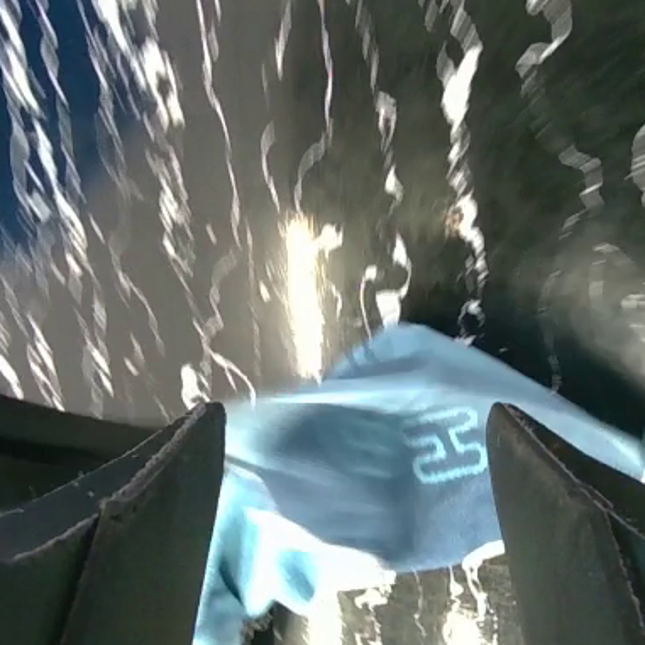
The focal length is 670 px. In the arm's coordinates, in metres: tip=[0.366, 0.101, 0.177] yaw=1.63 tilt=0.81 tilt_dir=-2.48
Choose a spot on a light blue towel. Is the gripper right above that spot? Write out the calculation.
Light blue towel: pixel (358, 481)
Spot straight below the gripper: (557, 296)
Error right in the picture ≈ -0.076 m
Error up in the picture ≈ -0.090 m
Picture right, in the arm's axes = (cos(yaw), sin(yaw)) = (cos(1.63), sin(1.63)) = (-0.059, 0.998)
Picture up, in the arm's axes = (-sin(yaw), cos(yaw)) = (-0.998, -0.059)
Move = error right * picture right + error up * picture up = -0.076 * (-0.059, 0.998) + (-0.090) * (-0.998, -0.059) = (0.094, -0.071) m
Target = tip + move = (0.366, 0.101) + (0.094, -0.071) = (0.460, 0.030) m
Distance to move = sqrt(0.094^2 + (-0.071)^2) = 0.118 m
Lined up (within 0.02 m)? 0.118 >= 0.02, so no
